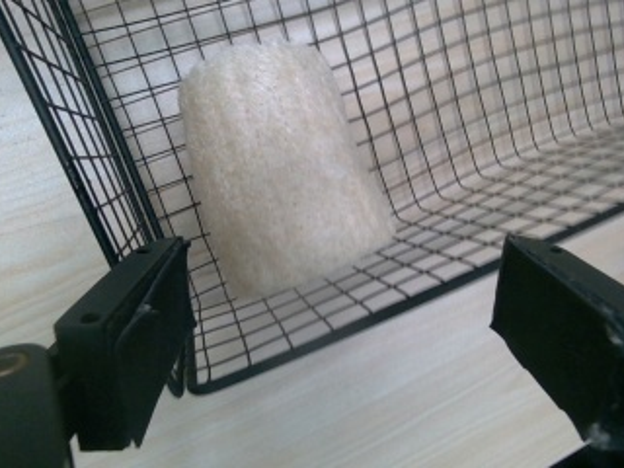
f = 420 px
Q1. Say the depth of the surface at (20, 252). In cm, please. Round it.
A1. Its depth is about 17 cm.

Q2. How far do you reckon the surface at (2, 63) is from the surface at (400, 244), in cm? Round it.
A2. About 19 cm apart.

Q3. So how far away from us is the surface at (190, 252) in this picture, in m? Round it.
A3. Approximately 0.19 m.

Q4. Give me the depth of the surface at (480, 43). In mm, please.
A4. It's roughly 218 mm from the lens.

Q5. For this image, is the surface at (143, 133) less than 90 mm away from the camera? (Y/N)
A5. N

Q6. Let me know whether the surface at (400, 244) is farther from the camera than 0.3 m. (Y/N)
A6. N

